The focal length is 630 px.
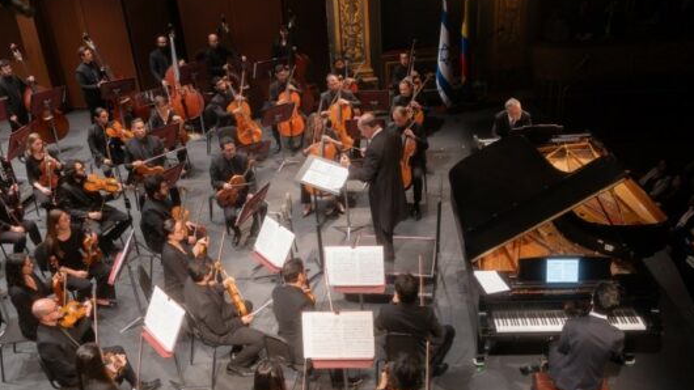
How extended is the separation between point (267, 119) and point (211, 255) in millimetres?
2247

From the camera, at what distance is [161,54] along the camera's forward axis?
11584 mm

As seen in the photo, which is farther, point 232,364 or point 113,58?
point 113,58

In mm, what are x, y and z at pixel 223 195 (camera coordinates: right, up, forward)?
(-1482, -7, 7540)

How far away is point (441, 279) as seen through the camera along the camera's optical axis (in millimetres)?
6955

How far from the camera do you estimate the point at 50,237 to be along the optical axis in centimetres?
626

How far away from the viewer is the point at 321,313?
4.56m

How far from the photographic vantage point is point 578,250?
5.42 metres

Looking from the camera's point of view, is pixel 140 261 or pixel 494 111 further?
pixel 494 111

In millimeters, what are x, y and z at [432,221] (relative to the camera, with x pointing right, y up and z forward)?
(1110, -347, 8193)

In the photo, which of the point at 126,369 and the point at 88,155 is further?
the point at 88,155

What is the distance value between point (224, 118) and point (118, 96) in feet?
5.41

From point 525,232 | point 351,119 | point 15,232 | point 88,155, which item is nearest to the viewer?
point 525,232

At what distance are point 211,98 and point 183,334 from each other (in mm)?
5792

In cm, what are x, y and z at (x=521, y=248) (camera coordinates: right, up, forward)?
(154, -47, 558)

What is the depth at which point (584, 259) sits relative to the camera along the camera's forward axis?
200 inches

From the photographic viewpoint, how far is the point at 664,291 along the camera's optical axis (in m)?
6.46

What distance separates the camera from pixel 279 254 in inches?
229

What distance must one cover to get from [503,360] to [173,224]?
3.35 m

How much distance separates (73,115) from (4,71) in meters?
2.75

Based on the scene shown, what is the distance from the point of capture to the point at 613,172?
15.8ft

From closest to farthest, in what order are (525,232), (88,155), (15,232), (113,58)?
1. (525,232)
2. (15,232)
3. (88,155)
4. (113,58)

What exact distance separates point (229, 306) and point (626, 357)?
139 inches
